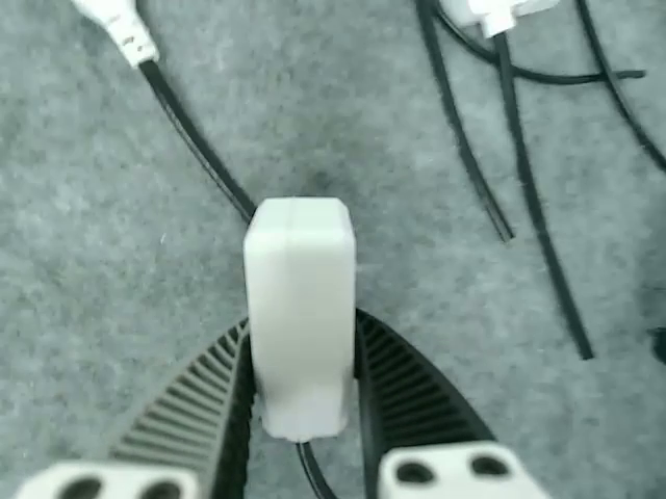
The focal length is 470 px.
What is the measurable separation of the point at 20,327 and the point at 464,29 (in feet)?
0.51

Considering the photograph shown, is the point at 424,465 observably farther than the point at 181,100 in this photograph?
No

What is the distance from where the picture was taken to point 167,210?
0.14 m

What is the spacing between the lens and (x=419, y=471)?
0.247 ft

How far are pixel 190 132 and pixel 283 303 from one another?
0.204ft

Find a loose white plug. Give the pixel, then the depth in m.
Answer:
(110,20), 0.125 m

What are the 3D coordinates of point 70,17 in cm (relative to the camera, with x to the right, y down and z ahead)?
(-6.8, -6.1, 12.6)

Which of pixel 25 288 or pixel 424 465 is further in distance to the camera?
pixel 25 288

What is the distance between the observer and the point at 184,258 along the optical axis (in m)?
0.14

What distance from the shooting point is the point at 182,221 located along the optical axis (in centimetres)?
13.9

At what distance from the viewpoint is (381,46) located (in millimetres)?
141

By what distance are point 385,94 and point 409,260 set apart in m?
0.05

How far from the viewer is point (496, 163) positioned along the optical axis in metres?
0.15

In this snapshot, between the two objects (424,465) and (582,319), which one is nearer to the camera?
(424,465)

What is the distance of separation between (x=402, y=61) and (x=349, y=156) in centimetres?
3.2

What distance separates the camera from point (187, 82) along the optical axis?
13.4 cm

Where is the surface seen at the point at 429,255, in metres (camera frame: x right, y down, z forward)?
(0.034, 0.004, 0.154)

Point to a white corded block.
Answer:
[300,270]

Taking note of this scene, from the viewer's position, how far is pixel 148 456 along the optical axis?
0.08 meters

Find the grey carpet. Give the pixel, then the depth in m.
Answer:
(125,238), 0.138 m
